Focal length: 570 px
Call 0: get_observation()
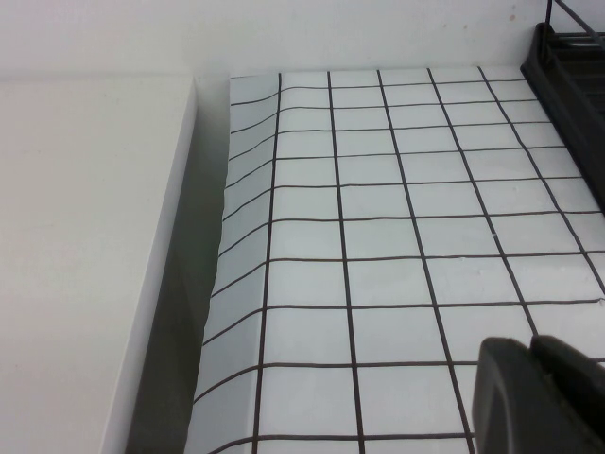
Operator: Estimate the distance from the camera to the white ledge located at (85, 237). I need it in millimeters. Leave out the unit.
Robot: 416
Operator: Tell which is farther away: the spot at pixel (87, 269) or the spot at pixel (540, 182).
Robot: spot at pixel (540, 182)
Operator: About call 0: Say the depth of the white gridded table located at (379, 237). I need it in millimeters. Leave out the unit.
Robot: 412
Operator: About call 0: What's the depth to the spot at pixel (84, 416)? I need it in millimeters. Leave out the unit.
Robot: 306
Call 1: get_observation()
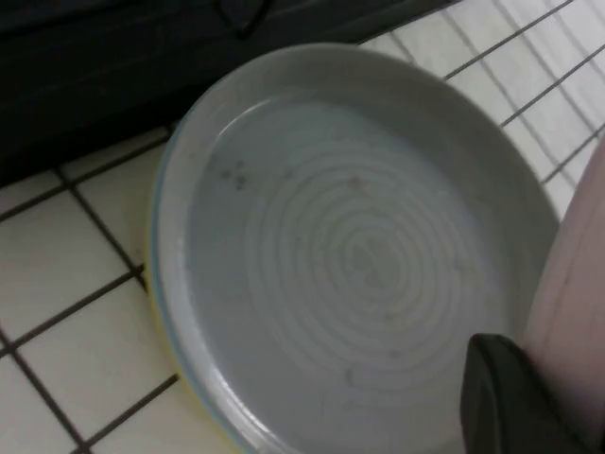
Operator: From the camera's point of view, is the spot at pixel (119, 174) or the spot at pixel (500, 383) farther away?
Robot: spot at pixel (119, 174)
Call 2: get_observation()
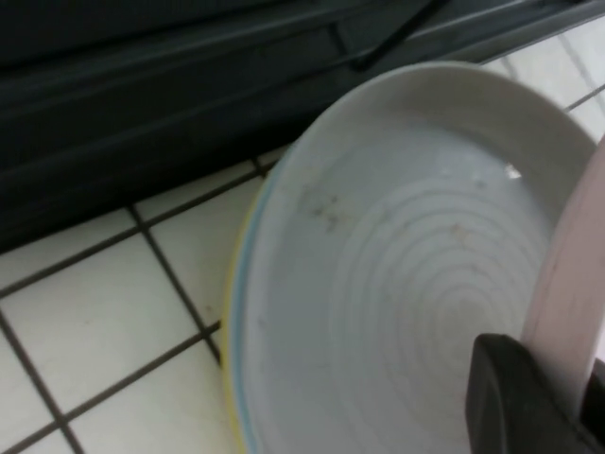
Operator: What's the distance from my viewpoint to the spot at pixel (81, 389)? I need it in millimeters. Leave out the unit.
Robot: 184
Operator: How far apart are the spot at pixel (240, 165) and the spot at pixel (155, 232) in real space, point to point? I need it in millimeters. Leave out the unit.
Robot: 46
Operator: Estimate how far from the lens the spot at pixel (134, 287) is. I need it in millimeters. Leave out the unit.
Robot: 199
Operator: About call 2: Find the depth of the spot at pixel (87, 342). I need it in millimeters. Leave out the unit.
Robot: 187
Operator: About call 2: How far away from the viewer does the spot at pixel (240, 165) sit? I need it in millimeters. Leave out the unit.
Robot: 232
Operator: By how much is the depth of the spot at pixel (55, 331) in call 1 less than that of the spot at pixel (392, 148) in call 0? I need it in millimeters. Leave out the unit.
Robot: 289
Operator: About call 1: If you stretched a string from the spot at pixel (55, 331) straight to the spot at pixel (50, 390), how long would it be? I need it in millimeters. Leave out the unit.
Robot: 20
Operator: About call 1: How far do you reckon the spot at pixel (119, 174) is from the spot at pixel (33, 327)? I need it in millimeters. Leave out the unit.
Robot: 70
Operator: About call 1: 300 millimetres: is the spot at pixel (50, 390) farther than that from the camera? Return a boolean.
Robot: false
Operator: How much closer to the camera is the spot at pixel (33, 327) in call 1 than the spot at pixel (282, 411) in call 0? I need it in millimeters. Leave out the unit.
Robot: 108
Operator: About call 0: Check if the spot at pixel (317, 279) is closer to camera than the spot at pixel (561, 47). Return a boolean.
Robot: true
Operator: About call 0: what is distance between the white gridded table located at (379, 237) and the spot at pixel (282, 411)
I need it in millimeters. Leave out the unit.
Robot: 151
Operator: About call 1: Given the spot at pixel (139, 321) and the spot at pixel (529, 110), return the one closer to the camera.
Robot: spot at pixel (139, 321)
